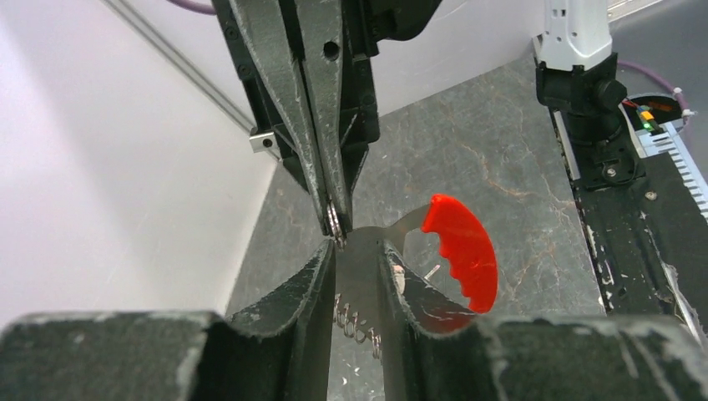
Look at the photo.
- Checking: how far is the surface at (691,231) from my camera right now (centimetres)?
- Around 39.6 centimetres.
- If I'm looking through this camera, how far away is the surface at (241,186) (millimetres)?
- 956 millimetres from the camera.
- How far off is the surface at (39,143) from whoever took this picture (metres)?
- 0.611 metres, roughly.
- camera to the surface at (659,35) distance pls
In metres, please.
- Roughly 0.569 metres from the viewpoint.
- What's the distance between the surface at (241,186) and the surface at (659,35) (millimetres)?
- Estimated: 907 millimetres.
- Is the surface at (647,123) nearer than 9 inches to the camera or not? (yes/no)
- No.
